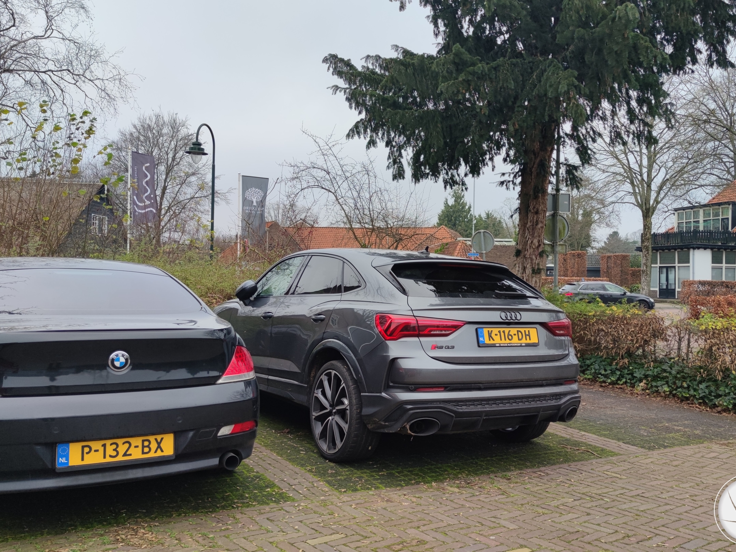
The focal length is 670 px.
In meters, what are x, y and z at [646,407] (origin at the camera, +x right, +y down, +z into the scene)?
(3.13, 1.48, 7.34)

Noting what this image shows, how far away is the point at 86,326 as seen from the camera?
3.51m

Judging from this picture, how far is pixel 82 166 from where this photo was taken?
1154 centimetres

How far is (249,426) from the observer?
12.7 feet

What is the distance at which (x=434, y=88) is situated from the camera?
11.1 meters

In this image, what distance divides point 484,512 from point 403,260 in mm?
1939

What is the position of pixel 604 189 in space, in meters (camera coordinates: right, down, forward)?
(13.60, -5.01, 37.82)

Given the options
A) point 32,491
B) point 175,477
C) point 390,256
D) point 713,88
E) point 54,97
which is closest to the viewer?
point 32,491

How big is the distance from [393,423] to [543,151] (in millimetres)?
8870

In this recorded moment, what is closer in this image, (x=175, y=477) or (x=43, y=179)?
(x=175, y=477)

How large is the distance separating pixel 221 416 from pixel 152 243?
1003 cm

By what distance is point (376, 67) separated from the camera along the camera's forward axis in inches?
480

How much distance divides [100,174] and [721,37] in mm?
11262

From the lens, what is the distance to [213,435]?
146 inches

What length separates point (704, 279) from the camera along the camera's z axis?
1751 inches

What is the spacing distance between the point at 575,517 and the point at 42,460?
113 inches

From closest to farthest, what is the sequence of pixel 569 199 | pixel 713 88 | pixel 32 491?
pixel 32 491 → pixel 569 199 → pixel 713 88

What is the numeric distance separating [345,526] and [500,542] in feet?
2.75

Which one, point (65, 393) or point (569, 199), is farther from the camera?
point (569, 199)

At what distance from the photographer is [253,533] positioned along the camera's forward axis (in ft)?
11.7

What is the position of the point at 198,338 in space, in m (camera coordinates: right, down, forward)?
(-0.94, 0.35, 3.76)

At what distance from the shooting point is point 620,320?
8508 millimetres

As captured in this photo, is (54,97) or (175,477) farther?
(54,97)
